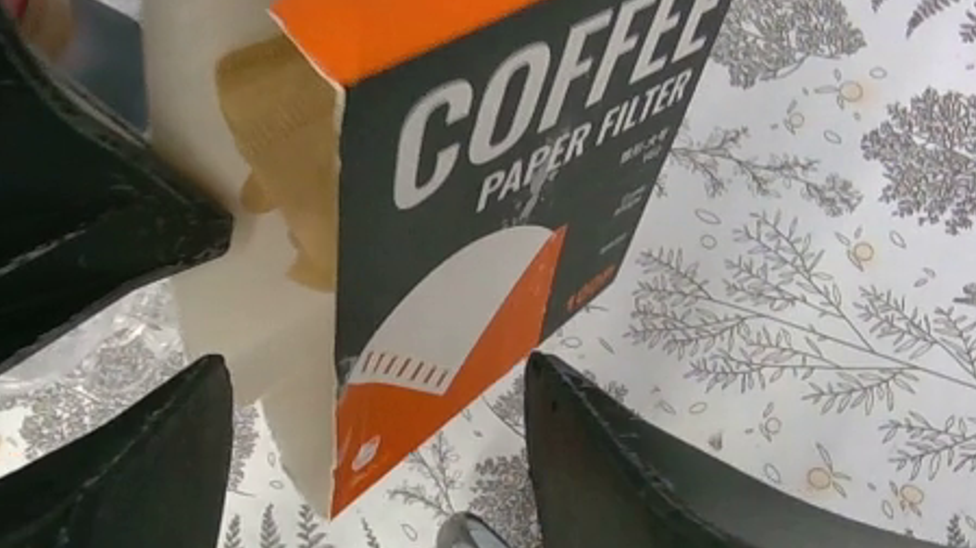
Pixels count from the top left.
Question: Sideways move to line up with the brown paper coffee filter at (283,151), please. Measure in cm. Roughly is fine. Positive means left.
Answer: +2

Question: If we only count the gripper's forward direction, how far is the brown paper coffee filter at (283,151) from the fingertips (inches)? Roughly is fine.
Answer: 3

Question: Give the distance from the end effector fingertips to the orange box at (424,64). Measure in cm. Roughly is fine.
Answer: 5

